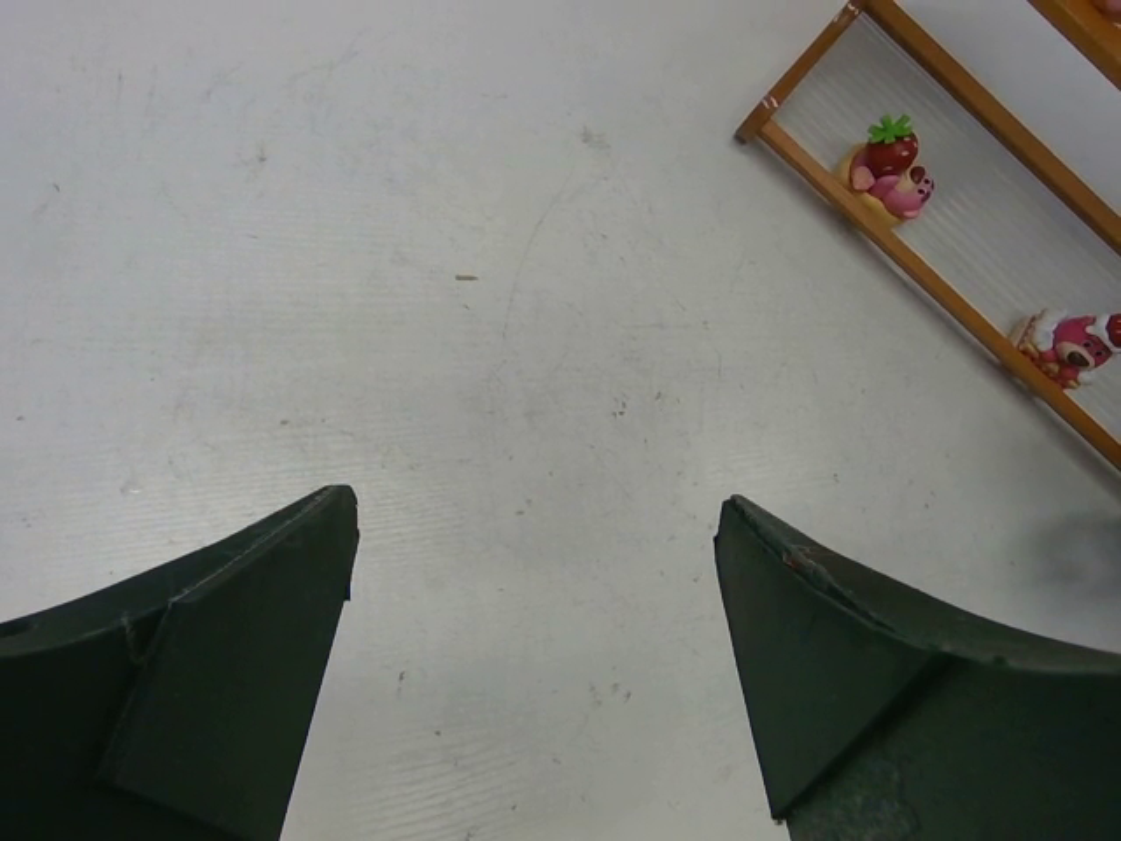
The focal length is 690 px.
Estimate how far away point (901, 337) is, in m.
0.454
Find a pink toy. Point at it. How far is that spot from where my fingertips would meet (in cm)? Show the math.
Where the fingertips would meet: pixel (533, 507), depth ≈ 14.9 cm
Pink toy: pixel (1069, 349), depth ≈ 43.9 cm
Forward = object depth - fingertip depth = 43.9 - 14.9 = 29.0 cm
Right of the fingertips ≈ 33.5 cm
Down from the fingertips ≈ -6.8 cm
Total distance = √(forward² + right² + down²) = √(29.0² + 33.5² + (-6.8)²) = 44.8 cm
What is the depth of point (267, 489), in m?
0.324
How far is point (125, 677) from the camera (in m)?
0.070
